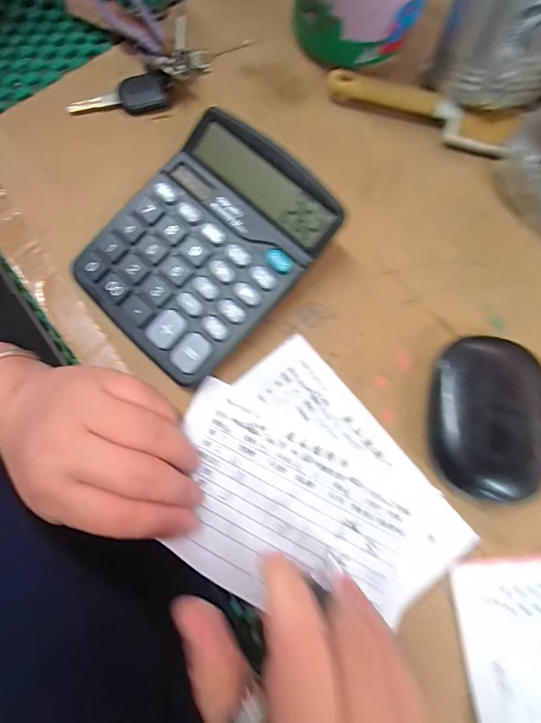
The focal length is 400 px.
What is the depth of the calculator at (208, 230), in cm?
24.9
